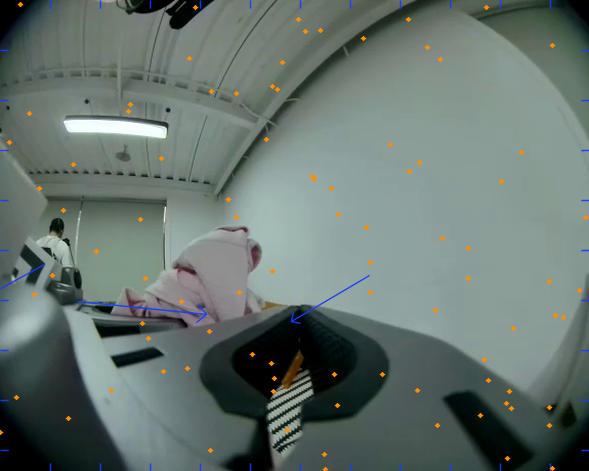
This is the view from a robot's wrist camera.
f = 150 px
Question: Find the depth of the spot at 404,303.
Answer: roughly 0.67 m

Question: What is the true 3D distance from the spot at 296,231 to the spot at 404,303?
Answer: roughly 0.91 m

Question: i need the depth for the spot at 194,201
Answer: roughly 2.63 m

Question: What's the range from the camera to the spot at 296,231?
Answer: roughly 1.28 m

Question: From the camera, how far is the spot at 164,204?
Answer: roughly 2.37 m

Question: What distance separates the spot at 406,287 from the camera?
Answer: roughly 0.67 m

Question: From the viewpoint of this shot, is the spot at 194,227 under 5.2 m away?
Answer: yes

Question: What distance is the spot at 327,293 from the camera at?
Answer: roughly 1.03 m

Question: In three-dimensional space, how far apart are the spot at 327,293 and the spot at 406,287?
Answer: roughly 0.52 m

